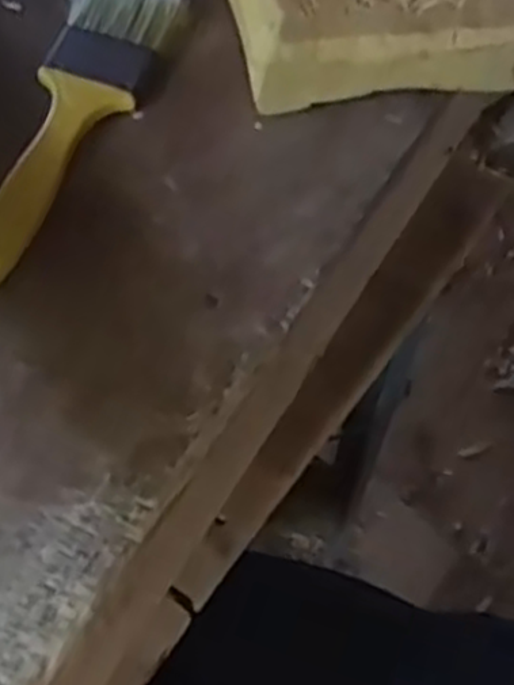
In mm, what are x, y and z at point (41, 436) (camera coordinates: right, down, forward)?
(-80, 35, 382)

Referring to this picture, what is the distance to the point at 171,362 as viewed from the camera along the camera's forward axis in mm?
403

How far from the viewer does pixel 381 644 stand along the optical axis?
2.347 feet

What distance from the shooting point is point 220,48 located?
46.8cm

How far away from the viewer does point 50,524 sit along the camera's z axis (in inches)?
14.53

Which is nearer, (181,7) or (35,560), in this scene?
(35,560)

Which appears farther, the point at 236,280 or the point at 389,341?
the point at 389,341

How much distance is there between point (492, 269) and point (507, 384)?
0.16 m

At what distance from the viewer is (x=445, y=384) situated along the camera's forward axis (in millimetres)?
1219

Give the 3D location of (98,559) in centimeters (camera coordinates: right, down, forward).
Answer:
(-5.6, 7.7, 36.4)

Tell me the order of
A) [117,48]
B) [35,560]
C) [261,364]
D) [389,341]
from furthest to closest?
[389,341] → [117,48] → [261,364] → [35,560]

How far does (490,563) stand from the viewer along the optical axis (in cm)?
113.3

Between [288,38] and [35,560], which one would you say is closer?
[35,560]

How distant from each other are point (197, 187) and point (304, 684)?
1.310 ft

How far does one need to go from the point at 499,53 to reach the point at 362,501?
76.9 cm

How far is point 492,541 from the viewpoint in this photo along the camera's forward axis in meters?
1.14

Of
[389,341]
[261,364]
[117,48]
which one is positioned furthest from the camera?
[389,341]

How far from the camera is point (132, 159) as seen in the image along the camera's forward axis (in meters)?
0.45

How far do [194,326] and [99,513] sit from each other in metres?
0.09

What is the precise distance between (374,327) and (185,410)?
165 mm

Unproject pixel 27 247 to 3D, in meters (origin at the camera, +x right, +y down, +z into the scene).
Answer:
(-0.094, -0.039, 0.417)

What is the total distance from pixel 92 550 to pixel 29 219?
14.1cm

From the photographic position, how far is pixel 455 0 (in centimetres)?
44.5
